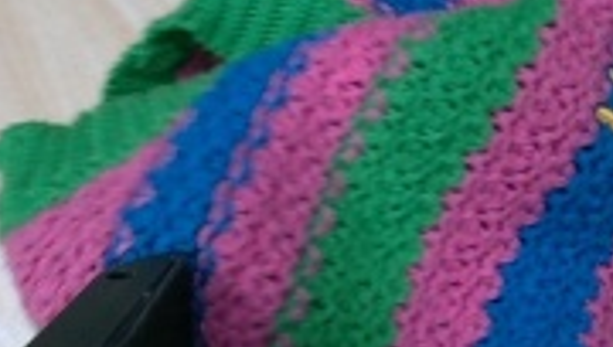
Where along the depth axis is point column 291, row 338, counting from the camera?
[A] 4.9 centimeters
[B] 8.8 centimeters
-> B
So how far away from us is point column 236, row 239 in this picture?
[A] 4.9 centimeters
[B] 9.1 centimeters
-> B
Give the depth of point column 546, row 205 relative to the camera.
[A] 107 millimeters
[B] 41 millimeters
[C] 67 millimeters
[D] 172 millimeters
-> A
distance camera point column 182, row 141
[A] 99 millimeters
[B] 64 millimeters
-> A
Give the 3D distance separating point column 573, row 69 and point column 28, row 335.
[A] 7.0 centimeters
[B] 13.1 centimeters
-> B
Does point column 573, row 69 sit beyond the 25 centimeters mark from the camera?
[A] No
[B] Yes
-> A
